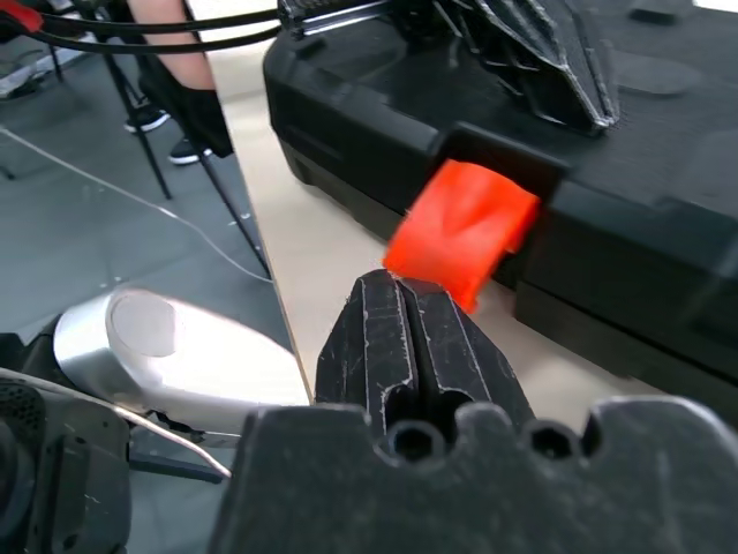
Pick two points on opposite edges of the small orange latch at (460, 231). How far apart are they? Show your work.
True size ≈ 2.9 cm
Endpoints: (414, 203), (502, 258)
Apparent size = √((502 − 414)² + (258 − 203)²) = 104 px
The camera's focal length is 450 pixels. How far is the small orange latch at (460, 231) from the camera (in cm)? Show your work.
Distance = focal length × true size / apparent size = 450 × 2.9 / 104 = 12.5 cm
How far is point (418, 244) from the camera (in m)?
0.13
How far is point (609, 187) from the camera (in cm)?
11.1
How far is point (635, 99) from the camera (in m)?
0.13
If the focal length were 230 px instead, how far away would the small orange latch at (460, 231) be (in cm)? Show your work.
Distance = focal length × true size / apparent size = 230 × 2.9 / 104 = 6.4 cm
